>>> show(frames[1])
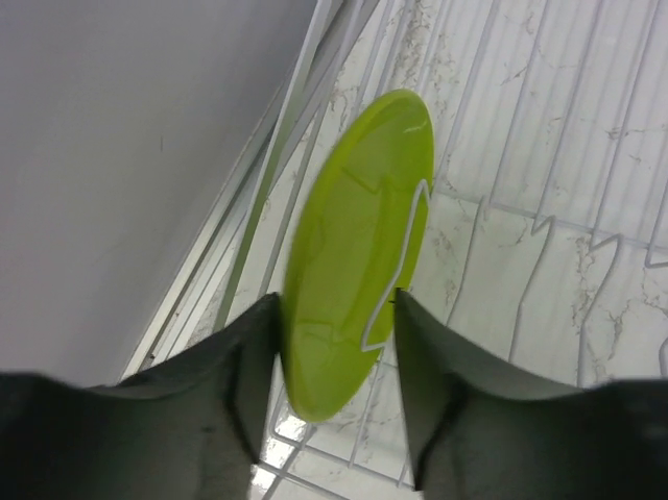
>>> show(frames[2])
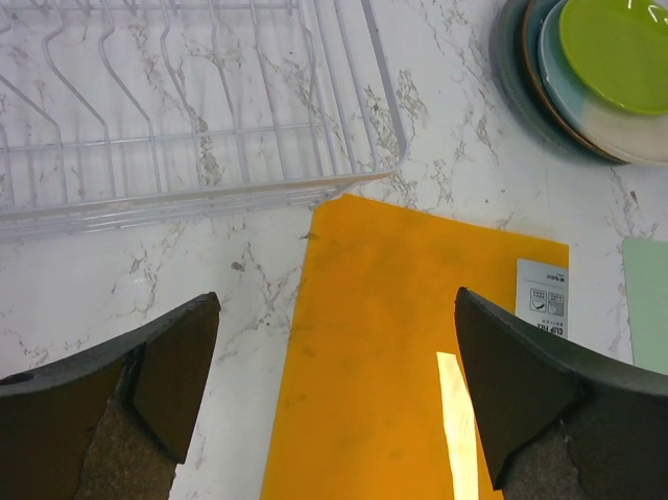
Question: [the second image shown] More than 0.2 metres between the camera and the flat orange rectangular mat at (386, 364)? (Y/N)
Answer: Y

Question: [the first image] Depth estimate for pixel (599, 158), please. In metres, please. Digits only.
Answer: 0.253

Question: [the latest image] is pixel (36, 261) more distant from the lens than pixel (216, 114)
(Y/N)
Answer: N

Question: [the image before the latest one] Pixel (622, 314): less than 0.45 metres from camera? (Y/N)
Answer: Y

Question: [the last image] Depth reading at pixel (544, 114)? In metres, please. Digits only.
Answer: 0.387

